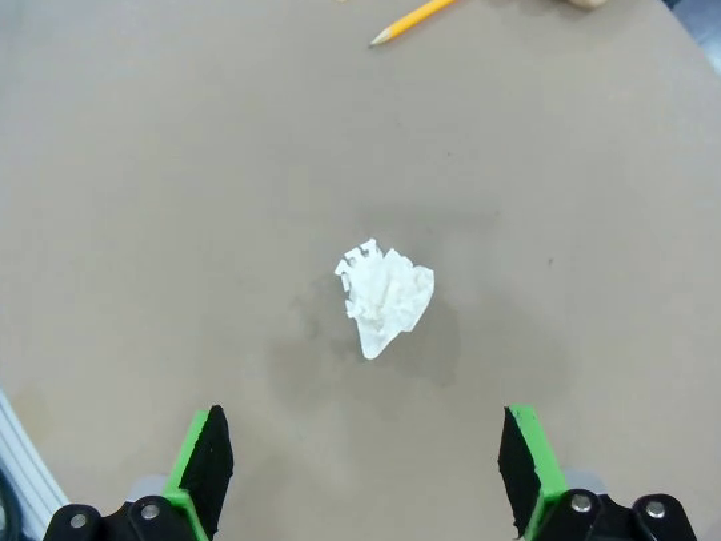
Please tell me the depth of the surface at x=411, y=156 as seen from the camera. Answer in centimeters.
around 28.5 cm
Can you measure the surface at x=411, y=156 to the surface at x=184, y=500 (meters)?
around 0.234 m
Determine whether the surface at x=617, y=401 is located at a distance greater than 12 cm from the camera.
yes
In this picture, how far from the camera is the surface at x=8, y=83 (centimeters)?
around 31.8 cm
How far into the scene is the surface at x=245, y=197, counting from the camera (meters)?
around 0.294 m
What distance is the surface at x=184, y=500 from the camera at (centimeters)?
around 9.7 cm
